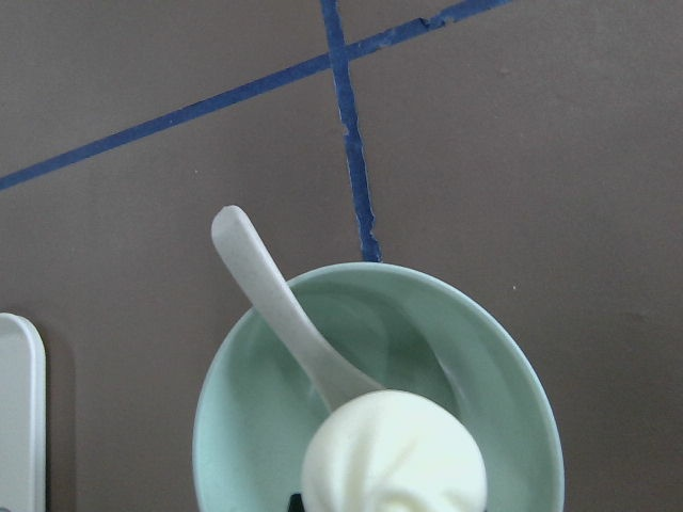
Which object has the greater depth, the spot at [577, 65] or the bun at [394, 451]?
the spot at [577, 65]
Can you tell how far the spot at [229, 442] is from the camera? No need to be exact.
8 inches
Relative to the camera, is the spot at [26, 421] farther off than the spot at [586, 371]?
yes
So how far away from us is the spot at [312, 262] in this picture? No need to be exact.
10 inches
Which is nearest the camera out of the spot at [508, 116] and the spot at [312, 62]?
the spot at [508, 116]
I need the actual distance from the bun at [394, 451] to the spot at [577, 65], not the on-screen one. No need to be exact.
8 inches
Measure how far the spot at [586, 371] and the spot at [312, 62] are from each other. No need to be exact.
8 inches
